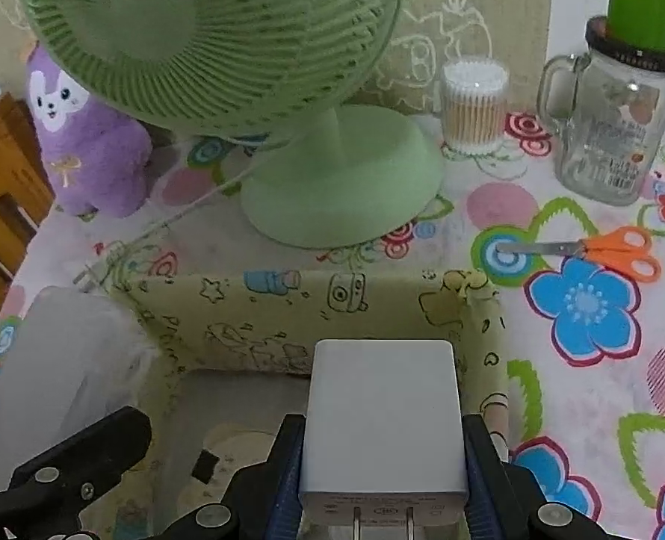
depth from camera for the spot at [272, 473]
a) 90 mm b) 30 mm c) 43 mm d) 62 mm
a
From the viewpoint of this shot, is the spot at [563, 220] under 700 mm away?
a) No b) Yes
b
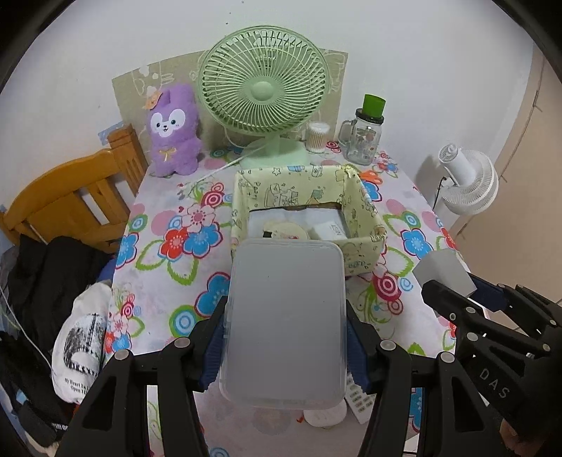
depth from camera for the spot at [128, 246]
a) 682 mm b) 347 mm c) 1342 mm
b
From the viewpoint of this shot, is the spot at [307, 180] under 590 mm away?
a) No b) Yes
b
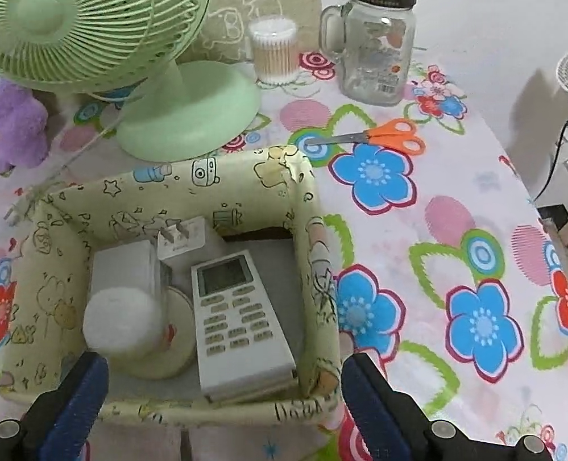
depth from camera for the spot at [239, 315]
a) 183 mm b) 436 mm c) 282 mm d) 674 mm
a
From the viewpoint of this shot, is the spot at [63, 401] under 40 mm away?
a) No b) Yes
a
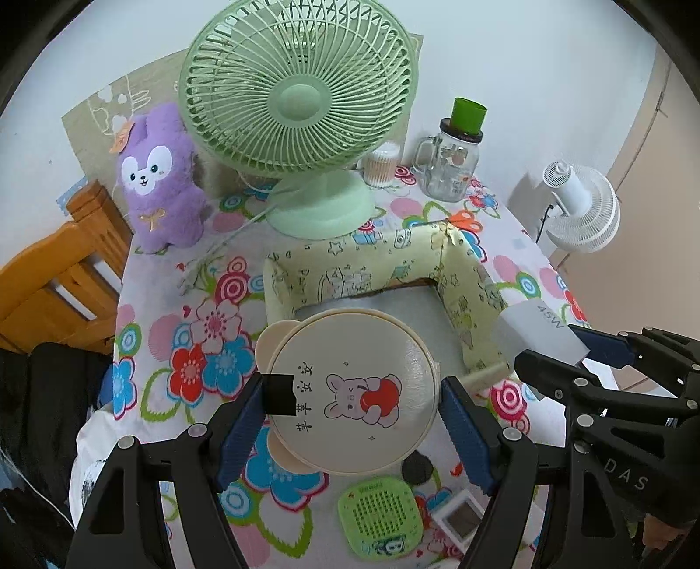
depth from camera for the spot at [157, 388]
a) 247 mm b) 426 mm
a
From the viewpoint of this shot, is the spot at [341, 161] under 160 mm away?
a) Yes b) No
b
